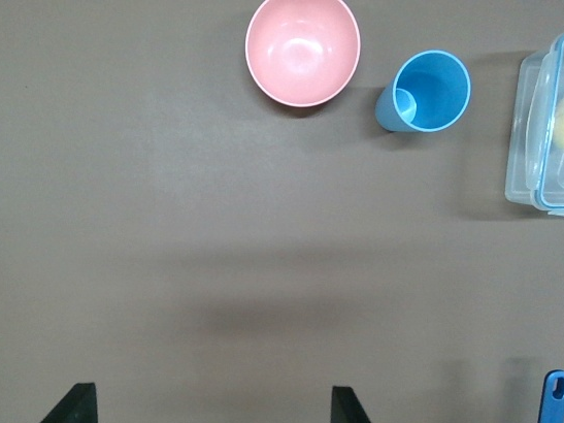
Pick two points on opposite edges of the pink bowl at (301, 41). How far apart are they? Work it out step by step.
Actual size ≈ 13.5 cm
Edge pixels: (245, 53), (359, 53)
Apparent size = 359 − 245 = 114 px
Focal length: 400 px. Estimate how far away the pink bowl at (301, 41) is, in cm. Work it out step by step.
Distance = focal length × actual size ÷ apparent size = 400 × 13.5 ÷ 114 = 47.4 cm
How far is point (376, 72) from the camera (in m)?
0.521
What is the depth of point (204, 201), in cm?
55.0
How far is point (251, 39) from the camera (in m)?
0.475
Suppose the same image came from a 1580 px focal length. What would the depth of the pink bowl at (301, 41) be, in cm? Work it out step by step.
Distance = focal length × actual size ÷ apparent size = 1580 × 13.5 ÷ 114 = 187.1 cm
